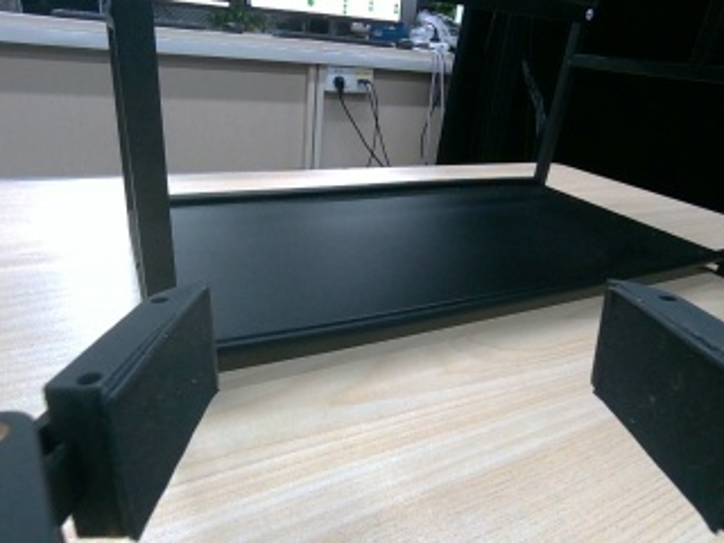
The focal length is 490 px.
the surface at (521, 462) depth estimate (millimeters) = 159
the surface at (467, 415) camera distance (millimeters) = 176
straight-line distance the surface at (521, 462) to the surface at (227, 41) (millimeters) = 1462
